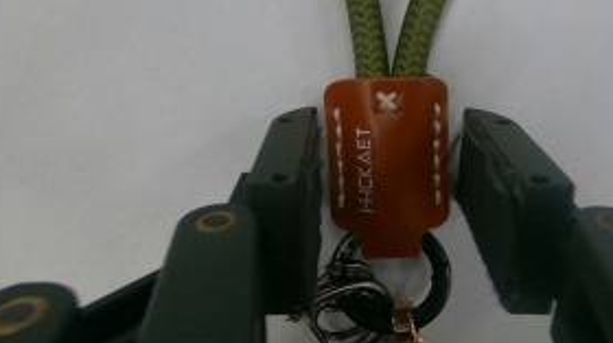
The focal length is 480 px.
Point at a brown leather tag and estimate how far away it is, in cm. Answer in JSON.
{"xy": [386, 112], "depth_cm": 9.4}
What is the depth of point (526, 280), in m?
0.075
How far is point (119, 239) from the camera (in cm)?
11.3
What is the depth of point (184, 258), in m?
0.065
